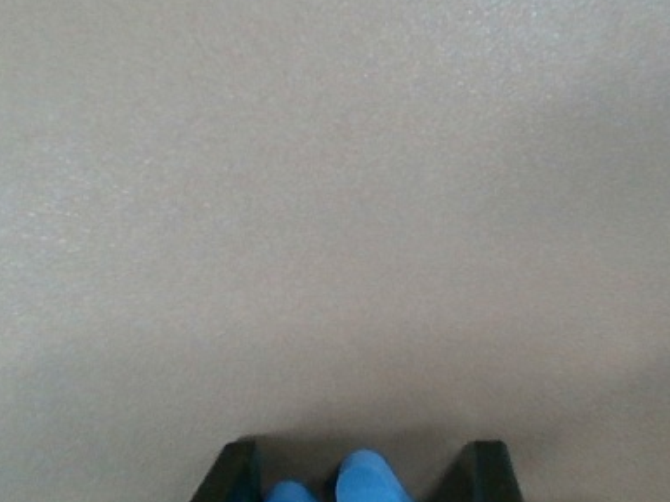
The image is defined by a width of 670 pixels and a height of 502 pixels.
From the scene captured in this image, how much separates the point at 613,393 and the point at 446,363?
39 millimetres

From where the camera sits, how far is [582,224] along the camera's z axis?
0.483 feet

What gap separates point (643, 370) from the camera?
0.15 metres

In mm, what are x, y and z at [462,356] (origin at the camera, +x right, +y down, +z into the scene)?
(29, 24, 154)

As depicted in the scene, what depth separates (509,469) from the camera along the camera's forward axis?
0.455 feet

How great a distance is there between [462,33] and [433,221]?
0.04m

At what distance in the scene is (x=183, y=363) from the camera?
6.36 inches

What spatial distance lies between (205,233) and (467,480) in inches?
3.29

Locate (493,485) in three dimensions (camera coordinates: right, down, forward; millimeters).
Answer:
(32, 46, 132)

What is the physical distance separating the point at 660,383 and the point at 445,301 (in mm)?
53

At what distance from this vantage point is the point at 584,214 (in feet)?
0.48

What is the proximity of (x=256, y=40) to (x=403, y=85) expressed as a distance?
0.04 meters

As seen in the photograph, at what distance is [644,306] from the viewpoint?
0.484 ft

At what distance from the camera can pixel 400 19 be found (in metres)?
0.15

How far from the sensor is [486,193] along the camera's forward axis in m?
0.15

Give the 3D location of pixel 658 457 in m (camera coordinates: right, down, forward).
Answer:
(0.075, 0.048, 0.150)

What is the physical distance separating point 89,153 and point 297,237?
5.1cm

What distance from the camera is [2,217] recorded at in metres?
0.16
